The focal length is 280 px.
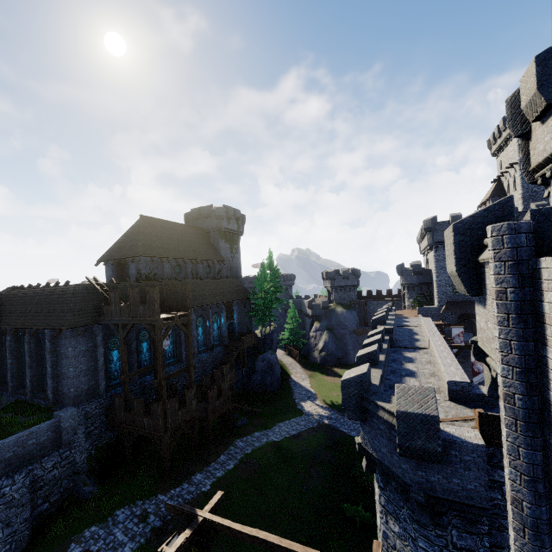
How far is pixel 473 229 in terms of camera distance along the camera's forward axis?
21.6 ft

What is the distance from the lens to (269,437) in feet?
87.7

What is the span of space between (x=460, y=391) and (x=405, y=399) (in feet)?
17.2

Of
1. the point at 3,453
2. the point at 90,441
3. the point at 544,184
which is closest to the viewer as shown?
the point at 544,184

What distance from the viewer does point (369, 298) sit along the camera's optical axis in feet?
193

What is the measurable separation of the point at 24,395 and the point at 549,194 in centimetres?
3627

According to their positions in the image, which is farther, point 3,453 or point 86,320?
point 86,320

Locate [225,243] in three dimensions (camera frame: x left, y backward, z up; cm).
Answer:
(818, -4475, 524)

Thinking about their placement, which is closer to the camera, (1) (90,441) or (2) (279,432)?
(1) (90,441)

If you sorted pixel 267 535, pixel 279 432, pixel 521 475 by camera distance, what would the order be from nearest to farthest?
pixel 521 475 < pixel 267 535 < pixel 279 432

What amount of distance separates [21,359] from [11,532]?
12.9 m

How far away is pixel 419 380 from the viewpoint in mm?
16203

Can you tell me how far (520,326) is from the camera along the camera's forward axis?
16.4 ft

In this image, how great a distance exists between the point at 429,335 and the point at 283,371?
94.5 feet

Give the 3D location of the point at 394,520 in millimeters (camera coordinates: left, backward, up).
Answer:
(-5109, -11891, -10534)

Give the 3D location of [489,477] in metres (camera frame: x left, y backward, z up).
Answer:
(-7.71, -9.97, -7.27)

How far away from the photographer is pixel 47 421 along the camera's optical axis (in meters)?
18.6

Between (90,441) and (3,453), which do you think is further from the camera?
(90,441)

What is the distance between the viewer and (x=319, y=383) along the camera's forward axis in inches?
1682

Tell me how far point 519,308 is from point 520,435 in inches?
92.4

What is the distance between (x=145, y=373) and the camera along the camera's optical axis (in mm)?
26141

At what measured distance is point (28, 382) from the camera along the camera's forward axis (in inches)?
867

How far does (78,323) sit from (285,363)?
35.0 meters
